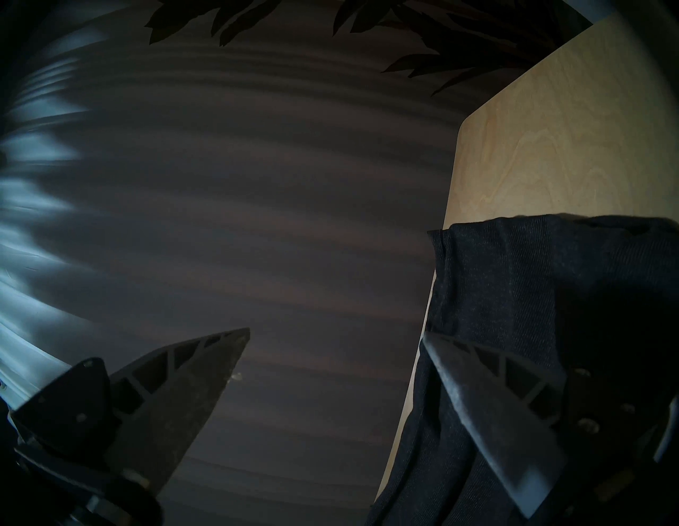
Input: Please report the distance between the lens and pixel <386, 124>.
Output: 82.2 cm
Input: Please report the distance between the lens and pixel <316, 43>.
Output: 79.5 cm
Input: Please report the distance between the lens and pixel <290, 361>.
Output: 86.8 cm
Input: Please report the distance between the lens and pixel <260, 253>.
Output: 82.6 cm
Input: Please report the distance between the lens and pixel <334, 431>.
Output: 89.8 cm
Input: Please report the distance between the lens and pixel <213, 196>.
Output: 80.5 cm
